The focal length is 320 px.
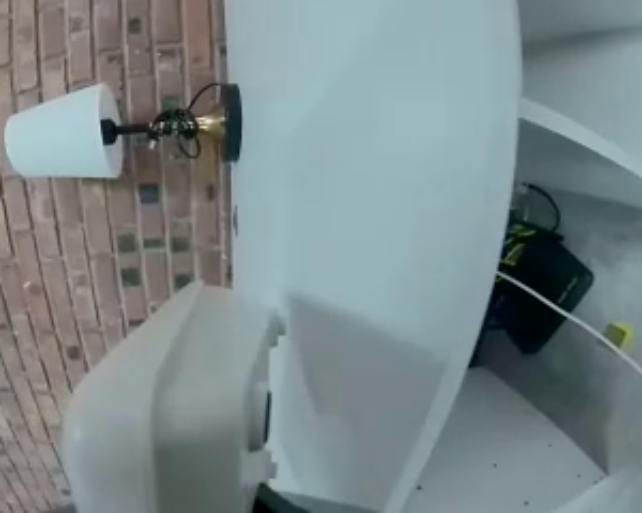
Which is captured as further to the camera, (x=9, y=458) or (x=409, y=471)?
(x=9, y=458)

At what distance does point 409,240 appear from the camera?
151 mm

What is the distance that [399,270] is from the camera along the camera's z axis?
0.520ft

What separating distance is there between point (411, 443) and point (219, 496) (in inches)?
4.50

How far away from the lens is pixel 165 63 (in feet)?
1.841

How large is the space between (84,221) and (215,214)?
0.896 feet

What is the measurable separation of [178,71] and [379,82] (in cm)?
57.2

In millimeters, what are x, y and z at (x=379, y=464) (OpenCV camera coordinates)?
(39, 110, 160)

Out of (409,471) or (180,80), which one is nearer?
(409,471)

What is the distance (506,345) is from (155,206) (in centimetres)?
94.2

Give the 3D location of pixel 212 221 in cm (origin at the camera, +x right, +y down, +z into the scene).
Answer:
(-21.7, -7.9, 65.4)

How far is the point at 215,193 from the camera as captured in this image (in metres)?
0.645

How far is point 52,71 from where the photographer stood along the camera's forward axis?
1.555 feet

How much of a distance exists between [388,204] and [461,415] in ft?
2.312

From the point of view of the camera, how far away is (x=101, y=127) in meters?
0.430

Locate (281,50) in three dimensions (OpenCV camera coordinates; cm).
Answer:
(-2.5, -19.2, 29.3)

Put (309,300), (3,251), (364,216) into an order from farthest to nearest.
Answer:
(3,251)
(309,300)
(364,216)

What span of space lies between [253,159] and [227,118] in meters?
0.106

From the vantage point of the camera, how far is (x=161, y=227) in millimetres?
615

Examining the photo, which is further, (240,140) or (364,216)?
(240,140)

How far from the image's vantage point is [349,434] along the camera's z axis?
0.631ft

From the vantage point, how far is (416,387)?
14.2cm

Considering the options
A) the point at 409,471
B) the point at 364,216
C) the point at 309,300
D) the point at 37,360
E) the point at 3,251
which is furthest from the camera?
the point at 37,360
